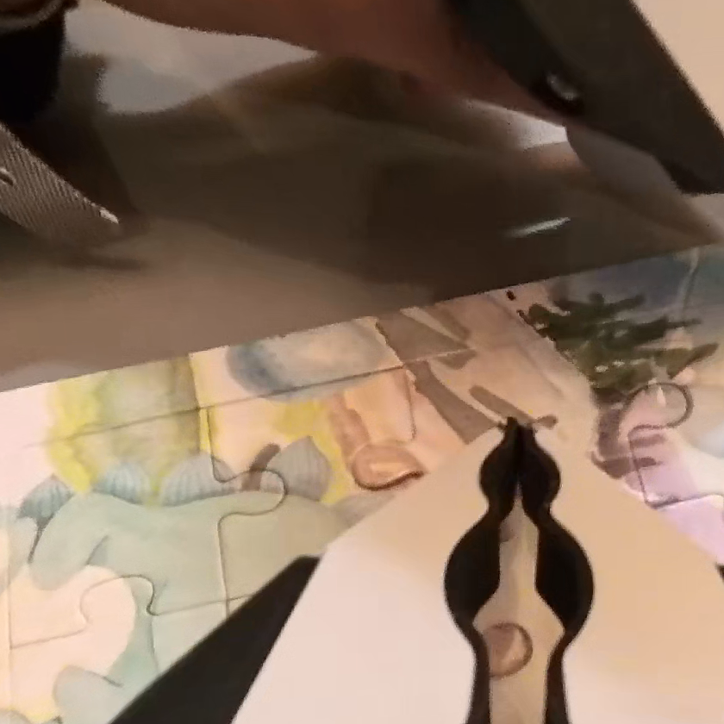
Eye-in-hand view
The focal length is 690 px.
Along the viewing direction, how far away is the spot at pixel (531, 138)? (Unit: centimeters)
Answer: About 18.9 cm.
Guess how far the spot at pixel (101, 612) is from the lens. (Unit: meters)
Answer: About 0.160 m.
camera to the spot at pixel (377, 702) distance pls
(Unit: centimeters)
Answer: About 7.1 cm.
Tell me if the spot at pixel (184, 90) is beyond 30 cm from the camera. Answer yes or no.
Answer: No.
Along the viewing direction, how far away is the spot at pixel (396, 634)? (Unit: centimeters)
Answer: About 8.0 cm.
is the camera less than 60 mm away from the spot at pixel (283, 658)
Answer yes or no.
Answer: No.
